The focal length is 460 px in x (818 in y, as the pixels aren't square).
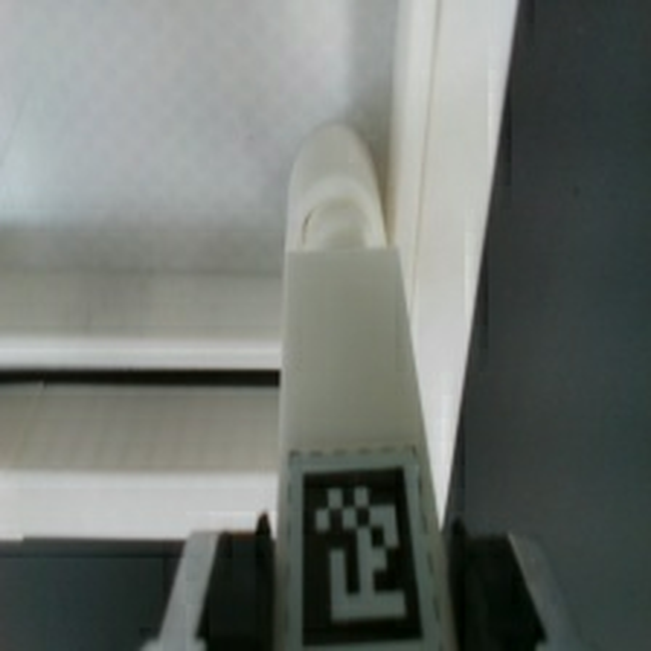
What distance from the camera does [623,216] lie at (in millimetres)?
178

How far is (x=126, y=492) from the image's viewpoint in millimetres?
184

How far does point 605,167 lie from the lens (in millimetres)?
171

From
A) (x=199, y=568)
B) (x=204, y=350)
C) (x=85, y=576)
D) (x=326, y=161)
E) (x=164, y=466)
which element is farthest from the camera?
(x=85, y=576)

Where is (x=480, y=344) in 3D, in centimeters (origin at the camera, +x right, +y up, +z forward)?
(6.4, -0.6, 19.6)

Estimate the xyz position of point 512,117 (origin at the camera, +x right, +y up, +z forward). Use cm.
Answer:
(6.6, 4.1, 16.5)

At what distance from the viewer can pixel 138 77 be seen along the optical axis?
15.5 centimetres

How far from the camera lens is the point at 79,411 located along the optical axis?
7.72 inches

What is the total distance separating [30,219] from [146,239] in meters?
0.042

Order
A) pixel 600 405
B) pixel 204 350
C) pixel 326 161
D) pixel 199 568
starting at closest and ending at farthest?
pixel 199 568
pixel 326 161
pixel 204 350
pixel 600 405

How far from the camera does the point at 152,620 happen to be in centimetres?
25.2

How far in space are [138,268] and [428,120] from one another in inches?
4.49

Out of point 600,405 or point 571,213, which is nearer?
point 571,213

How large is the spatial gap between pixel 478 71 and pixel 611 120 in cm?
7.0

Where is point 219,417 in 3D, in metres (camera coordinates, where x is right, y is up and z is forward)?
(-0.047, -0.023, 0.197)

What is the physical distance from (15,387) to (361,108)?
165 millimetres

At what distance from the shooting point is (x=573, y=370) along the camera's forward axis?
201 mm

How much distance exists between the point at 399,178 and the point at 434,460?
68 millimetres

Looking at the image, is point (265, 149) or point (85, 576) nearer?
point (265, 149)

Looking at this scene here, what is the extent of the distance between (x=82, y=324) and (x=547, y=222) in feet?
0.569

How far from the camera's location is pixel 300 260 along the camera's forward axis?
0.100 meters

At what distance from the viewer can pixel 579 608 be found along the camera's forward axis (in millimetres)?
253
